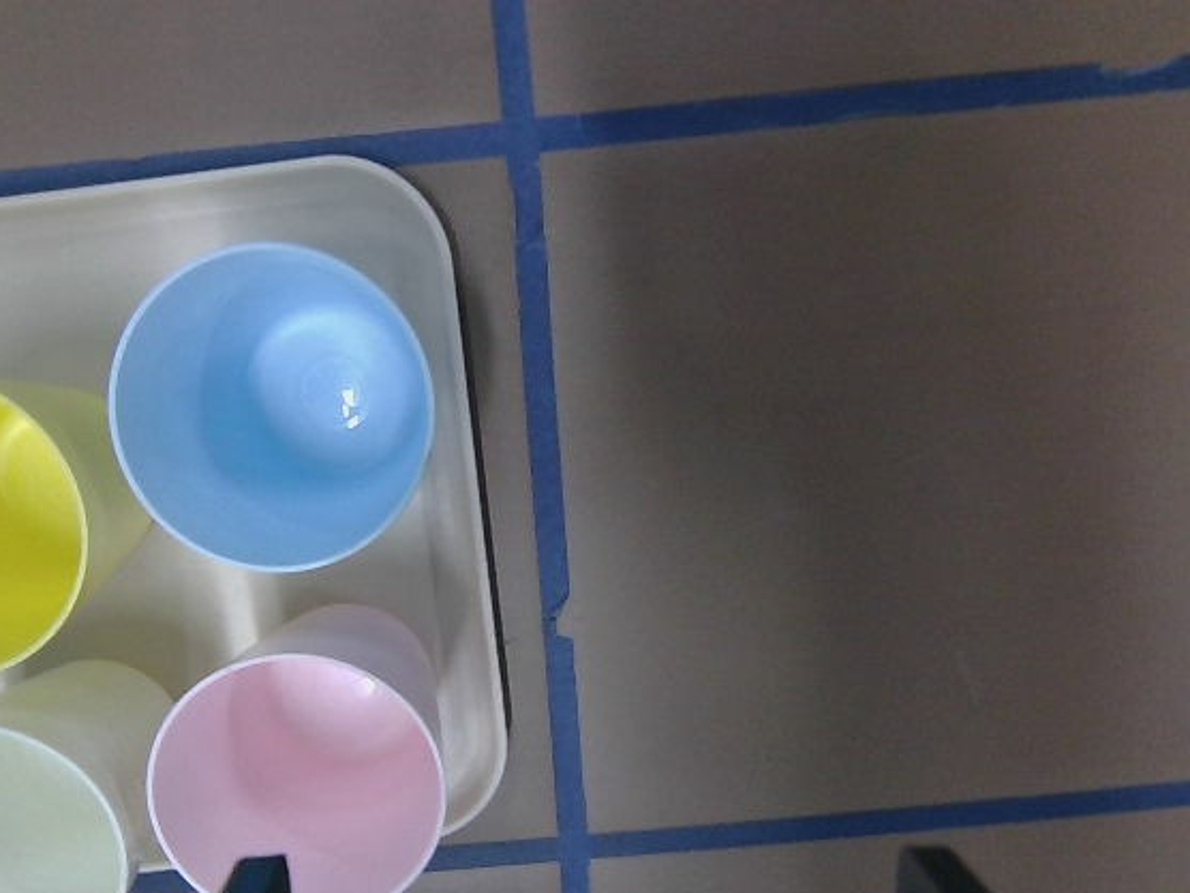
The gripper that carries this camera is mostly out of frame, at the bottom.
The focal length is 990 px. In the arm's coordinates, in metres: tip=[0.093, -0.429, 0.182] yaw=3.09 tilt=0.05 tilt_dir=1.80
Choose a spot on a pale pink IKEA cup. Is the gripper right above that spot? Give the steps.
Pale pink IKEA cup: at (298, 754)
Going straight down, the gripper lands at: (544, 606)
Gap right in the image ≈ -0.086 m
Gap up in the image ≈ -0.049 m
Image right, in the arm's axes = (cos(yaw), sin(yaw)) = (cos(3.09), sin(3.09)) = (-0.999, 0.052)
Image up, in the arm's axes = (-sin(yaw), cos(yaw)) = (-0.052, -0.999)
Move = gap right × image right + gap up × image up = -0.086 × (-0.999, 0.052) + (-0.049) × (-0.052, -0.999) = (0.088, 0.044) m
Goal = tip + move = (0.093, -0.429) + (0.088, 0.044) = (0.181, -0.385) m
Distance to move = √(0.088² + 0.044²) = 0.098 m
Lined up (within 0.02 m)? 0.098 ≥ 0.02, so no
